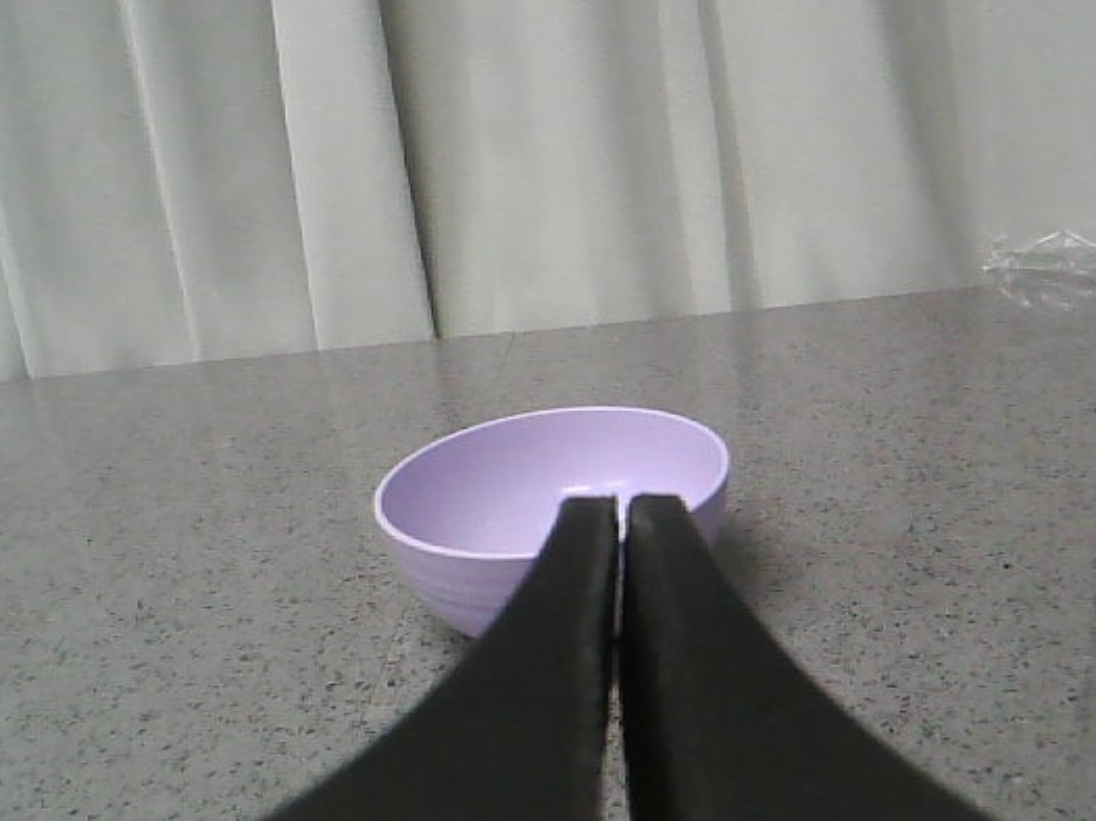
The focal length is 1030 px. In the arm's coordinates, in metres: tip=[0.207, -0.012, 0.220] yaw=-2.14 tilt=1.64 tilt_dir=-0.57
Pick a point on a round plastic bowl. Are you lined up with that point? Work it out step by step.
Round plastic bowl: at (465, 511)
Where the gripper would land if lowered vertically: below the picture
Offset right in the picture ≈ -0.072 m
Offset up in the picture ≈ 0.280 m
Picture right, in the arm's axes = (cos(yaw), sin(yaw)) = (cos(-2.14), sin(-2.14)) = (-0.539, -0.842)
Picture up, in the arm's axes = (-sin(yaw), cos(yaw)) = (0.842, -0.539)
Move = offset right × picture right + offset up × picture up = -0.072 × (-0.539, -0.842) + 0.280 × (0.842, -0.539) = (0.275, -0.090) m
New position = tip + move = (0.207, -0.012) + (0.275, -0.090) = (0.482, -0.102) m
Length of the move = √(0.275² + (-0.090)²) = 0.289 m
Lined up (within 0.02 m)? 0.289 ≥ 0.02, so no
